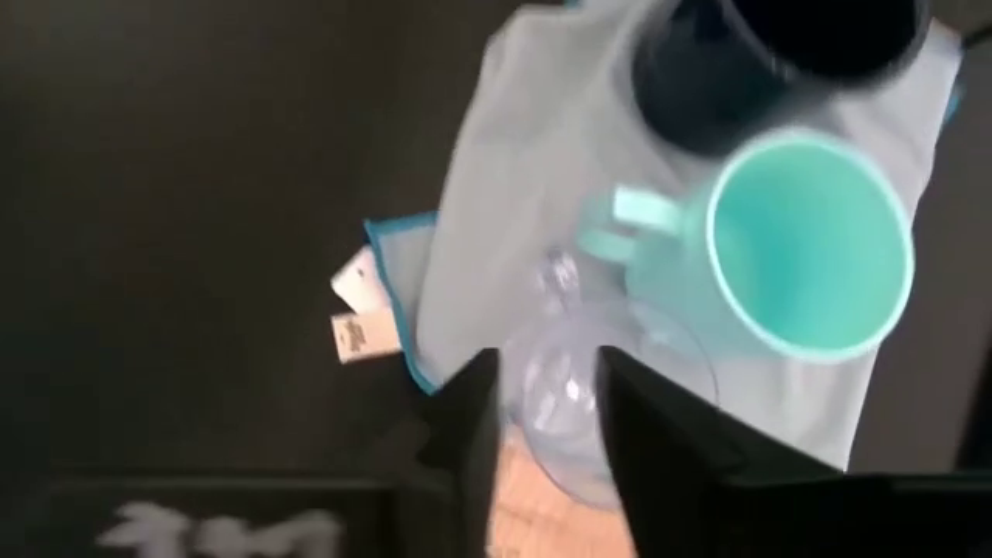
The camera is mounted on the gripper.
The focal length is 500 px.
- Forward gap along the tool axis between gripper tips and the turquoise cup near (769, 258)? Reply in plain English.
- Only counting the approach direction, the turquoise cup near (769, 258) is forward of the fingertip plane by 5.2 inches.
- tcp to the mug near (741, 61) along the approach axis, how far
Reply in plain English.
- Along the tool axis, the mug near (741, 61) sits beyond the tool tip by 4.9 inches.
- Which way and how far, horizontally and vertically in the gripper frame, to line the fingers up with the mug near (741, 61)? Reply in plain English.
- In the end effector's frame, pointing the fingers straight at the mug near (741, 61) calls for a shift of 3.4 inches to the right and 2.7 inches up.
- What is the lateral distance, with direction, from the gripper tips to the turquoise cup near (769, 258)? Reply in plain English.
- The lateral offset of the turquoise cup near (769, 258) from the gripper fingertips is 4.6 inches to the right.
